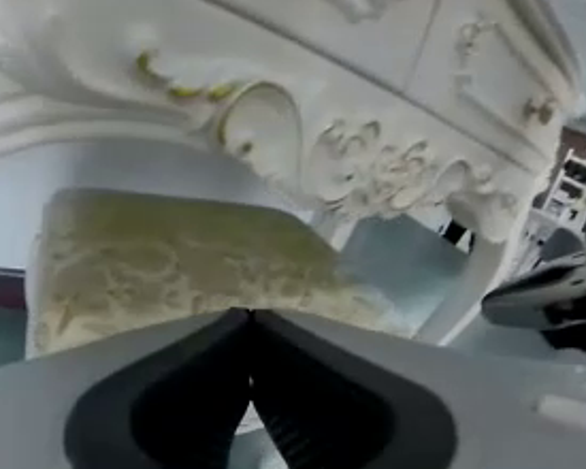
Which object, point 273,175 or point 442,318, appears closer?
point 273,175

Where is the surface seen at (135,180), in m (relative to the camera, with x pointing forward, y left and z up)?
(0.533, 0.285, 0.090)

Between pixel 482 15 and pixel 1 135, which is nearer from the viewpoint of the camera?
pixel 1 135

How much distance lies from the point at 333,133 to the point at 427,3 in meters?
0.10

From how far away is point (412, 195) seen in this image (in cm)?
24.4

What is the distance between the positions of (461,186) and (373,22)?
190 millimetres

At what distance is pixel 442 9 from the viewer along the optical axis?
0.550 ft

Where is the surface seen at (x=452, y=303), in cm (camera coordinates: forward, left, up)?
(58.8, -29.4, -13.5)

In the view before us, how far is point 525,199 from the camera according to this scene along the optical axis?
38.9 centimetres

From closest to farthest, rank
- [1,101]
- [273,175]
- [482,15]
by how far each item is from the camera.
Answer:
[1,101] → [273,175] → [482,15]

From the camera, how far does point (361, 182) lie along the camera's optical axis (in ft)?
0.64

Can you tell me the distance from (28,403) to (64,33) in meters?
0.10

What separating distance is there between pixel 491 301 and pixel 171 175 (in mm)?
527

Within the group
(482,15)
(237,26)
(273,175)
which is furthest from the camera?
(482,15)

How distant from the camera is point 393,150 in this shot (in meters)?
0.20

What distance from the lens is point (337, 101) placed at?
156mm

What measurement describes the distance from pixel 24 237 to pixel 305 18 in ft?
2.01

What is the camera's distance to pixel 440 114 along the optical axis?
22.2 cm

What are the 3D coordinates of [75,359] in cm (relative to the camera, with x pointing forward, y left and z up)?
(7.4, 5.5, -3.6)

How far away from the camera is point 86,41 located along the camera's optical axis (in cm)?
7.4

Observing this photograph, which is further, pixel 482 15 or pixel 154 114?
pixel 482 15

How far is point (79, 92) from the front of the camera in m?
0.08

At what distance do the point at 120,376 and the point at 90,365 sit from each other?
10mm
